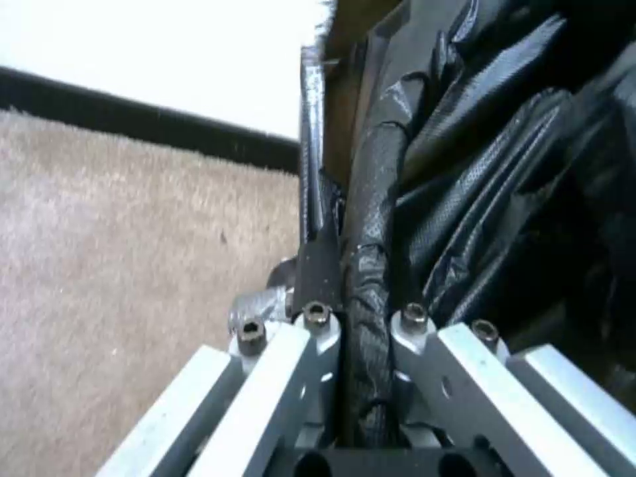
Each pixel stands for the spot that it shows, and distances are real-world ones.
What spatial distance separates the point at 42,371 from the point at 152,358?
100 millimetres

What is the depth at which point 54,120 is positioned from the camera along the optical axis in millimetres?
493

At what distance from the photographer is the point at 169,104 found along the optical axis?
1.702 feet

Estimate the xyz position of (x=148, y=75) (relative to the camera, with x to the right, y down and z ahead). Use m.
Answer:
(-0.258, -0.190, 0.490)

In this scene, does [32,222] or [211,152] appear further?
[211,152]

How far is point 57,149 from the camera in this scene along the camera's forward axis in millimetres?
469

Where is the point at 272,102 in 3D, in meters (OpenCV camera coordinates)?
(-0.074, -0.174, 0.541)

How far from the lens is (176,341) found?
14.98 inches

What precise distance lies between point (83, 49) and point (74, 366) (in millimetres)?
338

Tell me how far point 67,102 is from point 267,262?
356 mm

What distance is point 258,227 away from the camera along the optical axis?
0.518 metres

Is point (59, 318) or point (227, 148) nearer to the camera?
point (59, 318)

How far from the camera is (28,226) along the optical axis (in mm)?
395

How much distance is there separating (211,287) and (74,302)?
151 mm

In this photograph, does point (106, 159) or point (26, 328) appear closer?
point (26, 328)

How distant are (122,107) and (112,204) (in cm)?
13.2

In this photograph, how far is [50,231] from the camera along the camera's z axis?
401mm

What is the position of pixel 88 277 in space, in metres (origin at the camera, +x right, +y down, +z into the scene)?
(-0.276, 0.033, 0.387)

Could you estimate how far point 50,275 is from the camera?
1.223 ft

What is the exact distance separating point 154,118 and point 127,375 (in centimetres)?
31.9

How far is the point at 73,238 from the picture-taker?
40.6 centimetres
